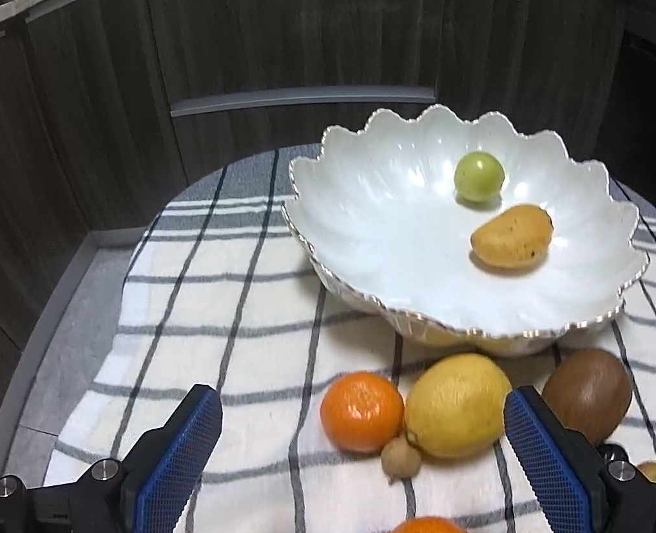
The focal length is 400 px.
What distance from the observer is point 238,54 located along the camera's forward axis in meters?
0.721

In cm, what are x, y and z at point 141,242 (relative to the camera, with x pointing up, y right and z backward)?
(2.5, -18.5, -36.2)

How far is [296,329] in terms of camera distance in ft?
0.913

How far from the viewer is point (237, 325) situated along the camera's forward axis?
0.282 meters

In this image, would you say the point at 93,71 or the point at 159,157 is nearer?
the point at 93,71

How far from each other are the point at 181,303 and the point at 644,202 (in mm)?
526

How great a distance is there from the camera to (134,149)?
0.873 m

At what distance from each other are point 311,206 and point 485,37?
636 millimetres

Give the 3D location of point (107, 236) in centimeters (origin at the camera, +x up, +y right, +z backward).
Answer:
(9.7, -67.3, -107.7)

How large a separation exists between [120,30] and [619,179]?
1.122 meters

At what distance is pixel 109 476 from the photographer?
0.221 feet

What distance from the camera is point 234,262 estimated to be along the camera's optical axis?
1.089ft

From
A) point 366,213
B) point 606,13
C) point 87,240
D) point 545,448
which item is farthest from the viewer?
point 87,240

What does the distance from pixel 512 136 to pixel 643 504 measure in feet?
1.252

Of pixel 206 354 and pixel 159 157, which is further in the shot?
pixel 159 157

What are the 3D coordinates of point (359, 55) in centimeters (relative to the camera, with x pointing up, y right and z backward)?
(42.7, 5.6, -71.8)

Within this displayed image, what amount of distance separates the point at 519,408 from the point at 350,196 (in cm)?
27.6

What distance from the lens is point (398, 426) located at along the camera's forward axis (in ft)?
0.652

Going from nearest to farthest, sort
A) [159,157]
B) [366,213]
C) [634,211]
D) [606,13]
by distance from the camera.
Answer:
[634,211], [366,213], [606,13], [159,157]

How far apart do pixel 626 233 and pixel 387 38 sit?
2.048ft

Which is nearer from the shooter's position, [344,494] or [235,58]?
[344,494]

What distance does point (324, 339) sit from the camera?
0.271 metres

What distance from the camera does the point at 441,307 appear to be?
275 mm
